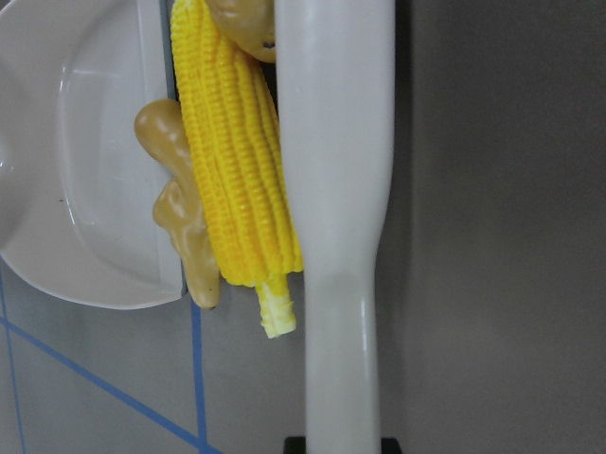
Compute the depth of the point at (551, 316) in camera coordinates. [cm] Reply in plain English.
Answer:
The camera is separated from the point at (551, 316) by 17.8 centimeters.
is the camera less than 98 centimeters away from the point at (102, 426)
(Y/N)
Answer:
Y.
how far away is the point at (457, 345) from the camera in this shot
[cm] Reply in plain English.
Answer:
The point at (457, 345) lies at roughly 20.4 centimeters from the camera.
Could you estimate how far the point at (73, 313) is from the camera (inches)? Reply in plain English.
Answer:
In camera coordinates, the point at (73, 313) has a depth of 17.7 inches.
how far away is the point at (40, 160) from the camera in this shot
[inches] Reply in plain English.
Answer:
In camera coordinates, the point at (40, 160) has a depth of 14.5 inches.
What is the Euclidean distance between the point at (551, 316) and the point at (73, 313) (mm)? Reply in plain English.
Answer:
Straight-line distance, the point at (551, 316) to the point at (73, 313): 436 millimeters.
